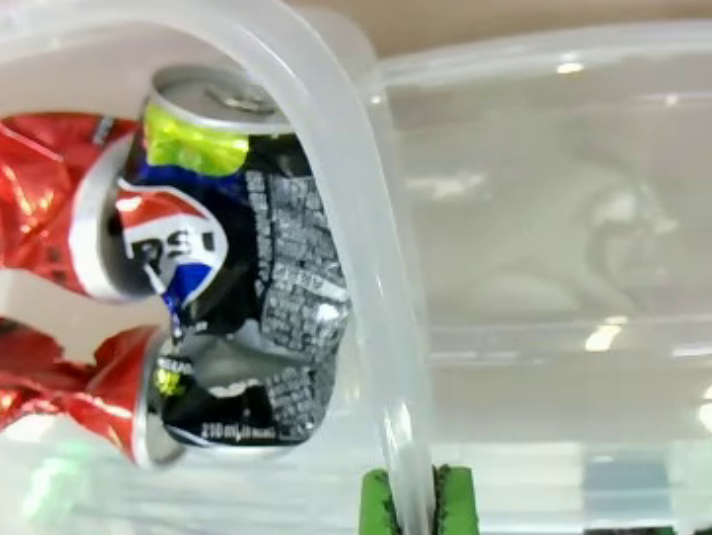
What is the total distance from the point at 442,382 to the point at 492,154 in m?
0.137

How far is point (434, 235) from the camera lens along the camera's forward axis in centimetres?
36.2

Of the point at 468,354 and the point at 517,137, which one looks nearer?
the point at 517,137

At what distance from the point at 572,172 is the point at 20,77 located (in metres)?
0.296

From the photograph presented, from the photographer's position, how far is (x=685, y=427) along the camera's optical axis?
1.221ft

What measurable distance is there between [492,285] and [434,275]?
3.0cm

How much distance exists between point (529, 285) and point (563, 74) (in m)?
0.111

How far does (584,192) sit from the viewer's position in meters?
0.333

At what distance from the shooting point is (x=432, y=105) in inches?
13.11

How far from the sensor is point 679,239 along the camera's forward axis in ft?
1.086

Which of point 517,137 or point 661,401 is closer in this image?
point 517,137

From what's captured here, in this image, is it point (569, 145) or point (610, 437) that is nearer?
point (569, 145)

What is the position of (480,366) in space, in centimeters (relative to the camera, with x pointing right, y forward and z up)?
(6.9, 39.2, -5.4)

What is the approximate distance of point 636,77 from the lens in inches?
11.92

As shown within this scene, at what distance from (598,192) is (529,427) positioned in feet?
0.488

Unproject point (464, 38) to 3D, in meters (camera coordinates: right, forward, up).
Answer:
(0.048, 0.315, 0.105)

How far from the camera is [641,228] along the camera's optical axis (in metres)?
0.334

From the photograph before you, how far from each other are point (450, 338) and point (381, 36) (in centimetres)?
16.5

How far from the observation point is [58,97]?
1.189ft

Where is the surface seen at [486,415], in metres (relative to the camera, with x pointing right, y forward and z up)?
(0.075, 0.405, -0.085)

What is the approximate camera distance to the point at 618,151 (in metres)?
0.320
